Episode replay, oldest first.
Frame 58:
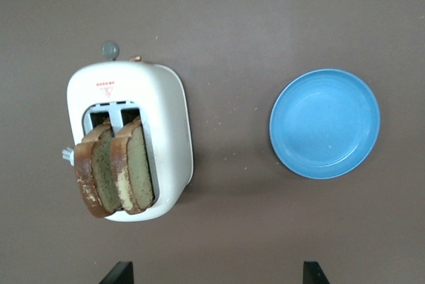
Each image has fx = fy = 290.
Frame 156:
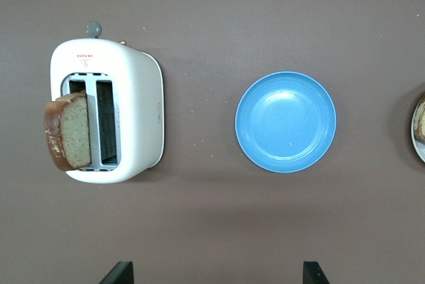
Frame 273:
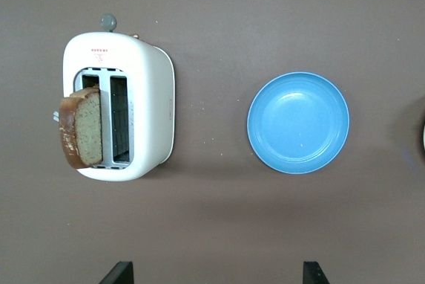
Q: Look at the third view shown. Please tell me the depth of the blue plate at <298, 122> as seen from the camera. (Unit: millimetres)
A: 577
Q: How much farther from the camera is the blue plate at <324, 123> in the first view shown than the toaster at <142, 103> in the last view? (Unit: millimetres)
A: 109
